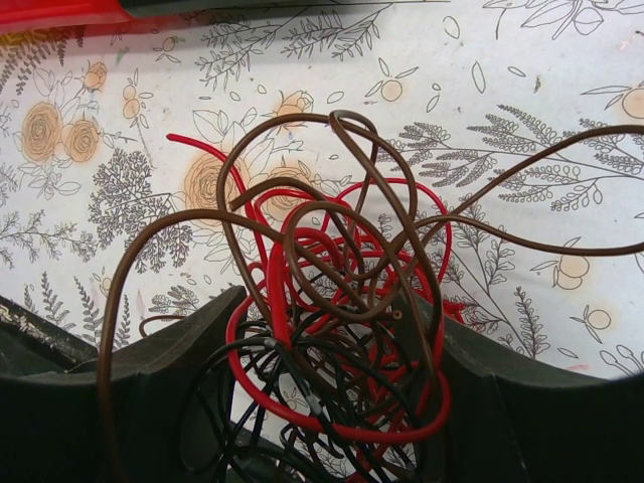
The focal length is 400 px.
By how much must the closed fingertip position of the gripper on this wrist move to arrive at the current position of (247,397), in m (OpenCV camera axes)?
(-0.035, 0.054, 0.041)

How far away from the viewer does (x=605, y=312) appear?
136 millimetres

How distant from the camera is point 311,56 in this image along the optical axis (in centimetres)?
18.3

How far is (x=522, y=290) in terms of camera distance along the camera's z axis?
0.15 meters

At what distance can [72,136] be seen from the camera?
0.799 ft

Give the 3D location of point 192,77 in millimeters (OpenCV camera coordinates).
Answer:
(-69, -90, 209)

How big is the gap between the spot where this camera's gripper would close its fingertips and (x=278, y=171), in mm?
69

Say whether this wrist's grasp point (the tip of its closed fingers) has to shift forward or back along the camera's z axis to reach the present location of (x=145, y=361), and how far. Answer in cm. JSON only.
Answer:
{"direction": "back", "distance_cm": 7.2}

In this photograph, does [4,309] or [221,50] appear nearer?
[221,50]

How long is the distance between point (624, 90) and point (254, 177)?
0.496 ft

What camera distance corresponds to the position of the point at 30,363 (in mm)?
256

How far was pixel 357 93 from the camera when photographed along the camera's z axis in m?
0.17

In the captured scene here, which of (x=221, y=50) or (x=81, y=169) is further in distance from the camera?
(x=81, y=169)

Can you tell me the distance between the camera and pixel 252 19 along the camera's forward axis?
0.645ft

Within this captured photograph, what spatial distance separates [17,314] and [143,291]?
0.12 metres

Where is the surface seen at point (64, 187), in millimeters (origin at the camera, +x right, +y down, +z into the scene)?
(-161, -36, 245)

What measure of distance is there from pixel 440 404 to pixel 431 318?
0.02 m

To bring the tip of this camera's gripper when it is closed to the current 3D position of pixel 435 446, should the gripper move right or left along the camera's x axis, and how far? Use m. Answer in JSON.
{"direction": "right", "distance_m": 0.028}

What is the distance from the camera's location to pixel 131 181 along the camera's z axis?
0.22m

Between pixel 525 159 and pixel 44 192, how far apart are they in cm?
27.6

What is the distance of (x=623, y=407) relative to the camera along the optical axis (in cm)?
4.0

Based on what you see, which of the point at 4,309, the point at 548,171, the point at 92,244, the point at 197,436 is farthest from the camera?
the point at 4,309

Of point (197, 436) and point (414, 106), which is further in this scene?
point (414, 106)

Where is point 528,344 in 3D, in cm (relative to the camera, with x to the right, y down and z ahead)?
(7.6, 3.6, 14.5)

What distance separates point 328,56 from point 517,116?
8.6cm

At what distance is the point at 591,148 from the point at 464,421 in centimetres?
11.7

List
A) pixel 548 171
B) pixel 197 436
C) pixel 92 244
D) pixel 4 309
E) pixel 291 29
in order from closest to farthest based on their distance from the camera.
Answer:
pixel 197 436 < pixel 548 171 < pixel 291 29 < pixel 92 244 < pixel 4 309
